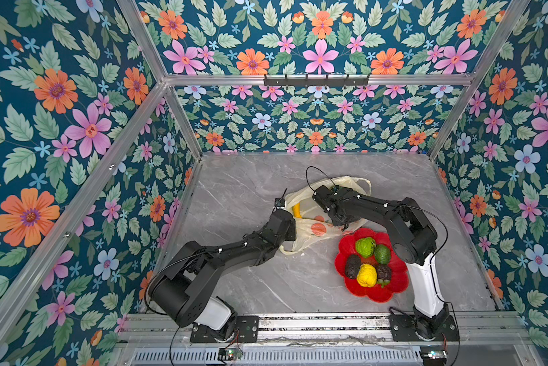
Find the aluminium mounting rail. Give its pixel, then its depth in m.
(132, 328), 0.768 m
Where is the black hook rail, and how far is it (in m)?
(305, 82), 0.926 m
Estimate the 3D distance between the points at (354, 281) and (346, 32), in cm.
83.9
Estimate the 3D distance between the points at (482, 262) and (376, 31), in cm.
92.9
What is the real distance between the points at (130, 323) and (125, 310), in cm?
4.6
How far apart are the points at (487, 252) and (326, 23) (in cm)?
100.0
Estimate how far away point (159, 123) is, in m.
0.958
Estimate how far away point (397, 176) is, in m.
1.151
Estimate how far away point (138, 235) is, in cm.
85.0
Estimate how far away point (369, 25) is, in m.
0.812
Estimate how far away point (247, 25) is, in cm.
81.1
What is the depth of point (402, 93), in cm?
102.0
